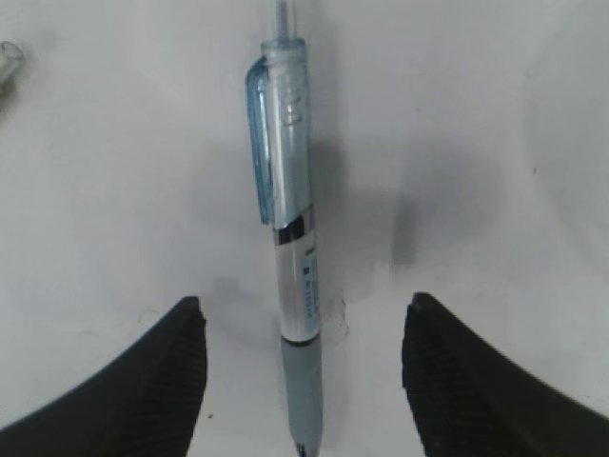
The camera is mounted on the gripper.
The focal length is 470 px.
Query: Is pixel (542, 332) nearer the camera than the blue pen located at (290, 229), or is it the reverse?
A. the blue pen located at (290, 229)
B. pixel (542, 332)
Result: A
Query: In this picture, how far from the camera is pixel (405, 24)?
A. 4.6 in
B. 2.2 in
C. 1.1 in
Result: A
Query: How far off is pixel (306, 184) from whoever took this picture?
A. 9.2 in
B. 31.5 in
C. 4.9 in
D. 17.0 in
Result: C
Query: Estimate depth: pixel (253, 53).
A. 8.2 in
B. 14.2 in
C. 2.7 in
D. 4.7 in
Result: D
Query: How far off is pixel (477, 230) from whoever took this picture?
A. 10.1 in
B. 5.4 in
Result: B
Query: How far off is pixel (448, 262) from whoever took this picture?
A. 5.5 in
B. 2.7 in
C. 0.6 in
D. 1.3 in
Result: A
Query: In the actual world, pixel (477, 230) is how far from the blue pen located at (290, 229)?
A. 3.1 in
B. 1.1 in
C. 1.5 in
D. 2.2 in
Result: D
